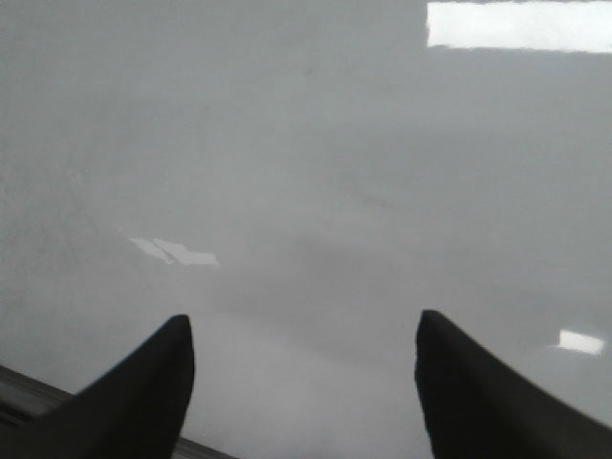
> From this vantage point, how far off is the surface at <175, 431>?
9.9 centimetres
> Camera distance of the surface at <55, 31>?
30.9 centimetres
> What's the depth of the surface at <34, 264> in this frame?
29.8 centimetres
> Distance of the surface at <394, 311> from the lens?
23.1 centimetres
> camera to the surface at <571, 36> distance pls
21.3 centimetres
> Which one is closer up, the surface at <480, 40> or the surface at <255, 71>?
the surface at <480, 40>
